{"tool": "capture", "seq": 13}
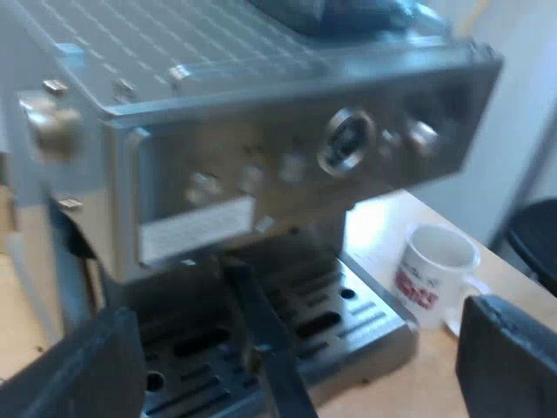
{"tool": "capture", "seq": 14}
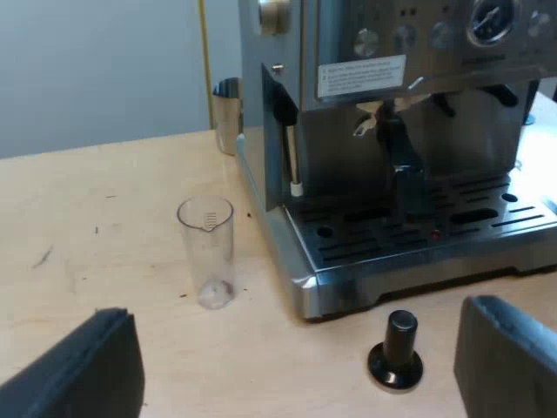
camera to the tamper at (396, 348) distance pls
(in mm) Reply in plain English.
448 mm, roughly.

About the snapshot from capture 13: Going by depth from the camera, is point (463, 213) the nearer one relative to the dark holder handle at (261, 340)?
no

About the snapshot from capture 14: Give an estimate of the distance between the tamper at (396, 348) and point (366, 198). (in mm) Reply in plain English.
Close to 199 mm.

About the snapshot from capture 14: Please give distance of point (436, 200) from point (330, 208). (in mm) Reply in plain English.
It's about 121 mm.

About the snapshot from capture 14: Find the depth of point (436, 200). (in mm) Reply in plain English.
593 mm, roughly.

